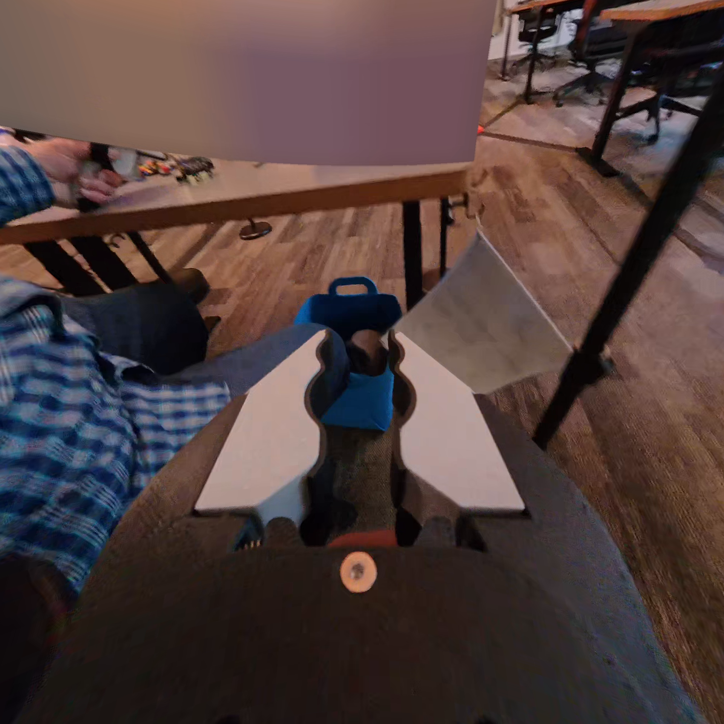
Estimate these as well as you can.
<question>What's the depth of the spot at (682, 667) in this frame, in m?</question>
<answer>0.571</answer>
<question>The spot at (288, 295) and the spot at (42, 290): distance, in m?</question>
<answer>1.425</answer>
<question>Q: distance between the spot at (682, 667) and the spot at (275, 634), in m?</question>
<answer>0.971</answer>
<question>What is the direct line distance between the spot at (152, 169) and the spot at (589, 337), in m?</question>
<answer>0.841</answer>
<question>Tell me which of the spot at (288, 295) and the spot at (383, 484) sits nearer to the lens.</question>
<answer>spot at (383, 484)</answer>
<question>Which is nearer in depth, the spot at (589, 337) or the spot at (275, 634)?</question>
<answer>spot at (275, 634)</answer>
